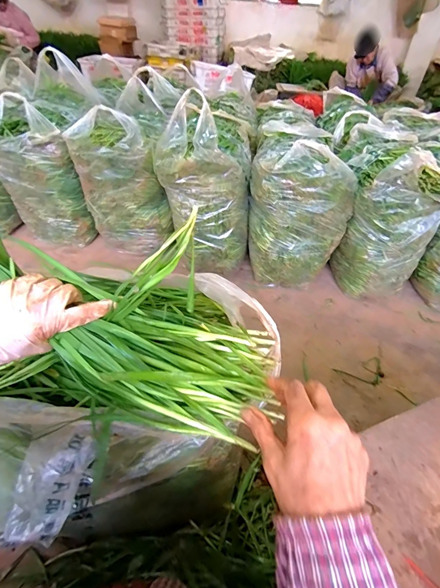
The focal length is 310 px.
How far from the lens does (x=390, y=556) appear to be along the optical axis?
1.210 ft

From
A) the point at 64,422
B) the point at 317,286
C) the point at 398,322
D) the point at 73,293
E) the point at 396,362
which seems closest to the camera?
the point at 73,293

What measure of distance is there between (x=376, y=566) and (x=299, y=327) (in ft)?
3.117

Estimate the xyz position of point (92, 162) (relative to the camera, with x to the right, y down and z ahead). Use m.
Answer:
(-0.452, -0.464, 1.101)

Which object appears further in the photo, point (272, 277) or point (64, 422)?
point (272, 277)

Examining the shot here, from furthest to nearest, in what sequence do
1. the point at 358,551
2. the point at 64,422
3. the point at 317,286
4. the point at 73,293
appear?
1. the point at 317,286
2. the point at 64,422
3. the point at 73,293
4. the point at 358,551

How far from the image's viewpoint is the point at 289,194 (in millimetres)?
1049

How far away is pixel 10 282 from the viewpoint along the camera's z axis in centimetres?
33.2

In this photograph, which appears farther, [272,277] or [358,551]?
[272,277]

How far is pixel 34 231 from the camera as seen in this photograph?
1.383 metres

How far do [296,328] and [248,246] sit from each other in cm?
40.0

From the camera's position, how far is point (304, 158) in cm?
100.3

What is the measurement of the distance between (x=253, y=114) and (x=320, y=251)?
979mm

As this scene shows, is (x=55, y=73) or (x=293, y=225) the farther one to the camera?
(x=55, y=73)

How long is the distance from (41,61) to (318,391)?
167.3 centimetres

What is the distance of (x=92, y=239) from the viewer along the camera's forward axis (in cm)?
139.5

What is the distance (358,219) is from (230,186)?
0.460 metres

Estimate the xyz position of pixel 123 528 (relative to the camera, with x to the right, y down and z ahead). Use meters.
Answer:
(-0.182, 0.443, 0.589)

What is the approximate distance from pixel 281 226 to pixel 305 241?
109 mm

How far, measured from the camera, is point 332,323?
3.732 ft

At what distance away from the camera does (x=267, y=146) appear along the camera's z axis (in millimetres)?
1208

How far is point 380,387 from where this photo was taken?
946mm

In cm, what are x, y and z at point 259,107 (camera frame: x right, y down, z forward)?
(22.2, -105.0, 175.5)
